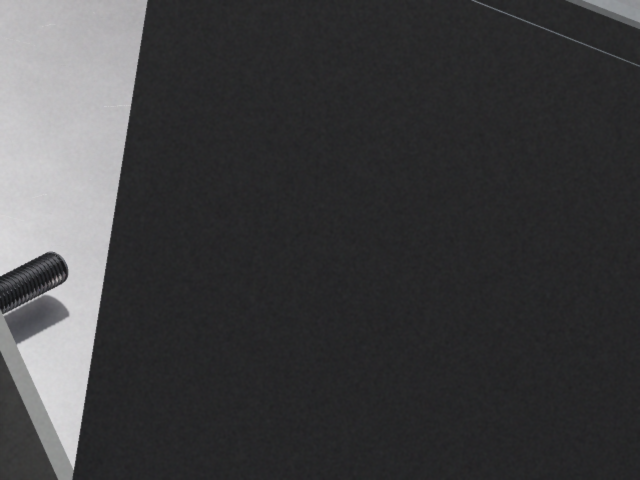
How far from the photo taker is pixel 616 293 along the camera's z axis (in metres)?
0.660

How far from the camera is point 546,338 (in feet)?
2.211

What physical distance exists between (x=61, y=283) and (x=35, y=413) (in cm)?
30.2

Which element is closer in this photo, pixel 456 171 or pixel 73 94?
pixel 456 171

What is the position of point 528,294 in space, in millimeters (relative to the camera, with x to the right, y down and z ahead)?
(47, 12, 672)

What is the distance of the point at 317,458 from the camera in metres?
0.720

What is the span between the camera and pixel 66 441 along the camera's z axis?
1232 mm

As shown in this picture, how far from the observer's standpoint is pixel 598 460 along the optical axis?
0.679m

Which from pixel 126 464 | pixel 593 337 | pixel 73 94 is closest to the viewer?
pixel 593 337

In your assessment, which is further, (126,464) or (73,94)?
(73,94)

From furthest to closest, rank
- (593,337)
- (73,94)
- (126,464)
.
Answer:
(73,94), (126,464), (593,337)

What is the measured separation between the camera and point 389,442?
27.84 inches

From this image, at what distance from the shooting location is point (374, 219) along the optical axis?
2.251 ft

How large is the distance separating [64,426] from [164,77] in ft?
1.822

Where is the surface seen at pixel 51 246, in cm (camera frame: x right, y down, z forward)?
(-12.4, 0.3, 136.8)

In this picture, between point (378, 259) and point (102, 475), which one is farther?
point (102, 475)

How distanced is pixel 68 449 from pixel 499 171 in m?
0.590

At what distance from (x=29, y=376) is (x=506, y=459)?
38.5 centimetres

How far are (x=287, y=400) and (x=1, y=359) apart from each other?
0.356m

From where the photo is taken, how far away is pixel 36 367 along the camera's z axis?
1277mm

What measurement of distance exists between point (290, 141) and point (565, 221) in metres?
0.071

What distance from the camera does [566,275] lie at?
0.665 meters

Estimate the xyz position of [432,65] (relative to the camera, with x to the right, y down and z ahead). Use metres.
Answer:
(0.025, -0.039, 0.663)
